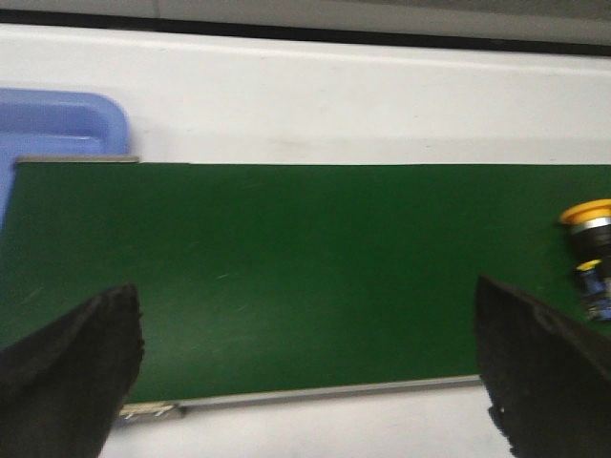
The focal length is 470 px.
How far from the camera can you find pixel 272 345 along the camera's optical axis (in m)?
0.272

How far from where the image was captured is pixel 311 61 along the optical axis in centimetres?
47.0

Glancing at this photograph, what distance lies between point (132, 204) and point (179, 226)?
3.4 cm

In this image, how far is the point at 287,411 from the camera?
31.4cm

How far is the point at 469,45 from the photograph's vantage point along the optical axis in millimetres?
512

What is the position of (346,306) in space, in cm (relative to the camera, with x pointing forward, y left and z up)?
(29.0, -2.5, -6.1)

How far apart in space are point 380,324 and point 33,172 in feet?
0.783

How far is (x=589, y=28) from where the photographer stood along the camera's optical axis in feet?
1.706

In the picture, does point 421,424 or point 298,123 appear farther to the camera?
point 298,123

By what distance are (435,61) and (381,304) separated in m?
0.306

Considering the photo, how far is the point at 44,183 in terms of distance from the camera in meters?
0.298

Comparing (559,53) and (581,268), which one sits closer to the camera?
(581,268)

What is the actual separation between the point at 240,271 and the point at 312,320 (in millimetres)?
54

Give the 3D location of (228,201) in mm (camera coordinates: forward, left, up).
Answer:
(311, 52, 4)

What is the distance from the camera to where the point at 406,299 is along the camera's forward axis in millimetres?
299

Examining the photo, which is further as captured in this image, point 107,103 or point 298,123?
point 298,123

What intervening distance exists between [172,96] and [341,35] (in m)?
0.188

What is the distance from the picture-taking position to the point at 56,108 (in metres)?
0.371

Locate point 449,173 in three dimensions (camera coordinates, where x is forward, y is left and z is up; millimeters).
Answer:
(347, -106, 26)

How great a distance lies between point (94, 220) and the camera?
0.956ft

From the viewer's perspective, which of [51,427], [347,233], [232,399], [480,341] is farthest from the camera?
[347,233]

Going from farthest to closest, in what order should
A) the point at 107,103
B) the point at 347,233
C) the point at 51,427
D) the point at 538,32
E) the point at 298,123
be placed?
the point at 538,32 > the point at 298,123 > the point at 107,103 > the point at 347,233 > the point at 51,427

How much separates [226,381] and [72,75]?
31.3 cm
